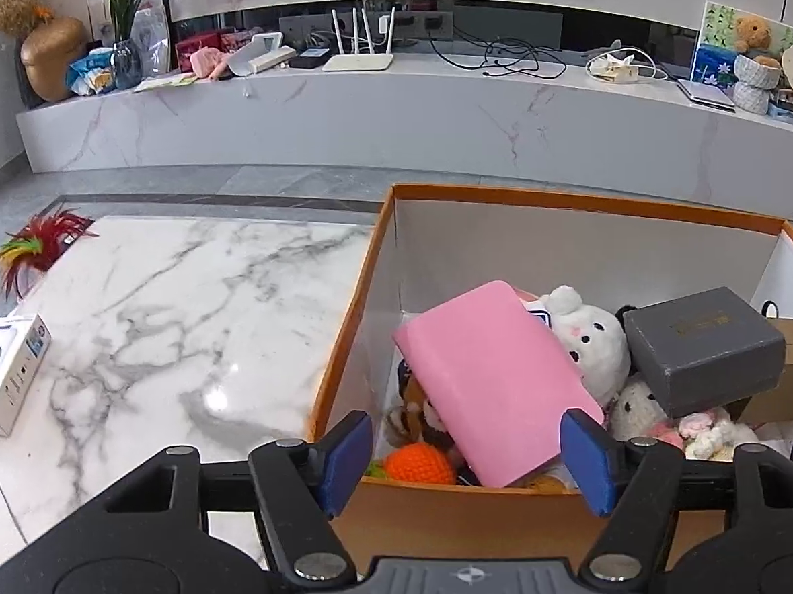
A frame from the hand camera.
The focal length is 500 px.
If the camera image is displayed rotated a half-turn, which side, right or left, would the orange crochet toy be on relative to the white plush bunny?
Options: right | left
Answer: right
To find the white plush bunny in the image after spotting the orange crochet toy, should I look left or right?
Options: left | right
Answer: right
